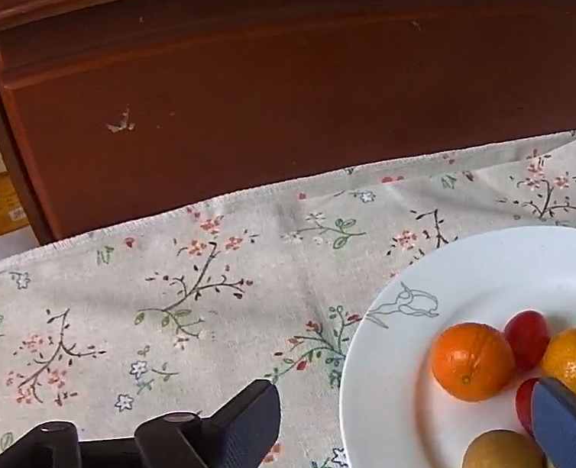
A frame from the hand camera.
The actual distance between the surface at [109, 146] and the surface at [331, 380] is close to 16.4 centimetres.
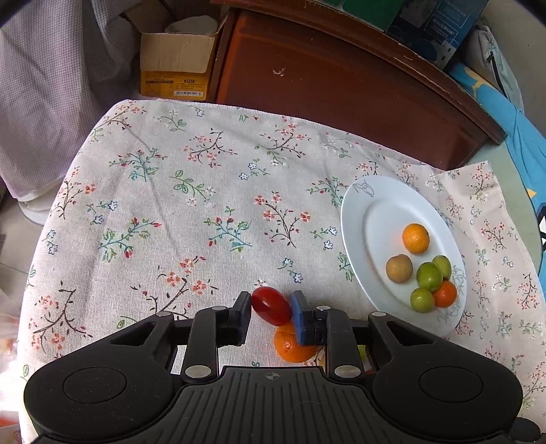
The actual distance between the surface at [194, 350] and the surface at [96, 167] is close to 21.1 centimetres.
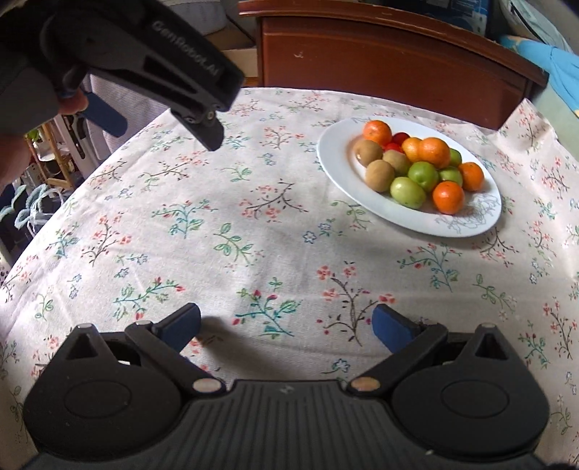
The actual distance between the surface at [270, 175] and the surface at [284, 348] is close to 16.0 centimetres.
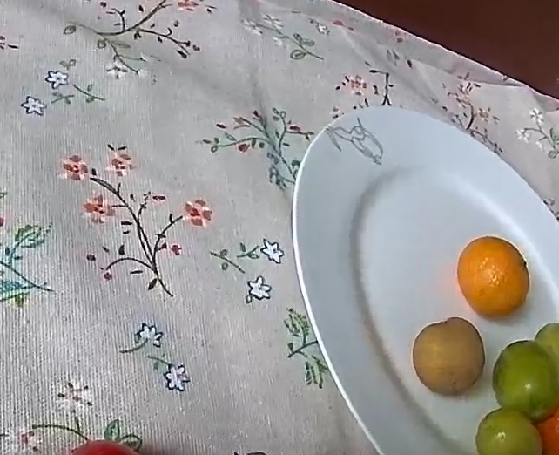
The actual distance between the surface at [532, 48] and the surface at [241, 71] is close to 22.1 centimetres.
